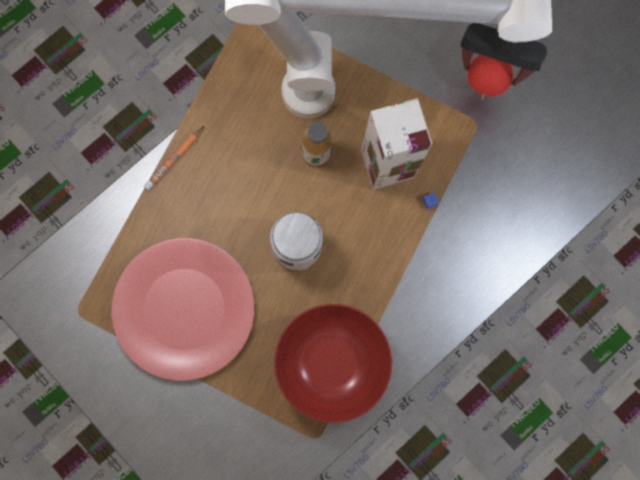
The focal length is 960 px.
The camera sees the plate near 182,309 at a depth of 5.1 feet.
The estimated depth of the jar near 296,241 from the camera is 4.8 feet.
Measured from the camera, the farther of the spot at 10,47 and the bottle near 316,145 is the spot at 10,47.
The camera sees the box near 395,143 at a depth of 4.5 feet.
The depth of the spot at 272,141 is 5.2 feet.
